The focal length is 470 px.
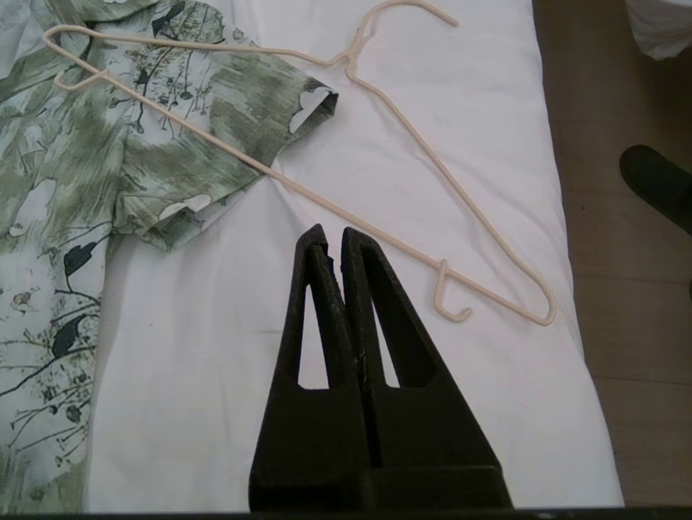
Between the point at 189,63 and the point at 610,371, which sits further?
the point at 610,371

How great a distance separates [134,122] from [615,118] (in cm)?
119.5

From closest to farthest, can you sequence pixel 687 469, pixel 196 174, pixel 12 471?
pixel 12 471
pixel 196 174
pixel 687 469

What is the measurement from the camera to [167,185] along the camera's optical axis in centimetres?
29.6

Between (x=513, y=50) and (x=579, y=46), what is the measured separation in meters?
1.089

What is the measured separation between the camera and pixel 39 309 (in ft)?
0.805

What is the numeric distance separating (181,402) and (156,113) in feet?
0.661

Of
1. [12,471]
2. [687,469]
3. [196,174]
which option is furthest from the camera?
[687,469]

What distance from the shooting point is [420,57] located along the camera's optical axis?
1.191ft

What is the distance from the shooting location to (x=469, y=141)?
33.7cm

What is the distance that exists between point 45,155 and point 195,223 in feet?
0.398

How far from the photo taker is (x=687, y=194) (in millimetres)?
1063

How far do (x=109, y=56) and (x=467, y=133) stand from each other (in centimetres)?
27.4

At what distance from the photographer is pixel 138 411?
24.1 centimetres

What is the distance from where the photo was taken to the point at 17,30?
34.8 centimetres

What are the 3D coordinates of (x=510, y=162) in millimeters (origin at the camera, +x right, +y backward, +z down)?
(113, -336, -68)

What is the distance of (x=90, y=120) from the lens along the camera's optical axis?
1.037ft

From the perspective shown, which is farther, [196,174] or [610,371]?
[610,371]

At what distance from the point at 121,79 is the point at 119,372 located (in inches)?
8.59

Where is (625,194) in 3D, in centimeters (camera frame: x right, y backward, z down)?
(61.1, -108.8, -14.4)

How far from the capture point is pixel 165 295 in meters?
0.268

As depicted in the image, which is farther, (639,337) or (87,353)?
(639,337)

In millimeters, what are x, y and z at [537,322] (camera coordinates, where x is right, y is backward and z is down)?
(112, -288, 37)
